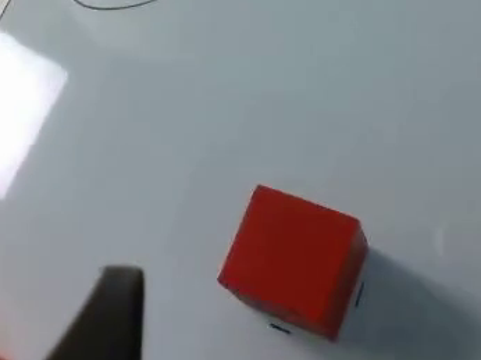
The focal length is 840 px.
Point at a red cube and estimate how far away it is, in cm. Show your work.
Location: (298, 255)
Edges: (237, 235), (355, 283)
Apparent size = √((355 - 237)² + (283 - 235)²) = 127 px
Actual size ≈ 6.1 cm
Depth = focal length × actual size / apparent size = 840 × 6.1 / 127 = 40.3 cm
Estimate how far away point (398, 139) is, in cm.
43.8
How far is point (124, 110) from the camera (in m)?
0.498
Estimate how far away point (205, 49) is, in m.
0.499
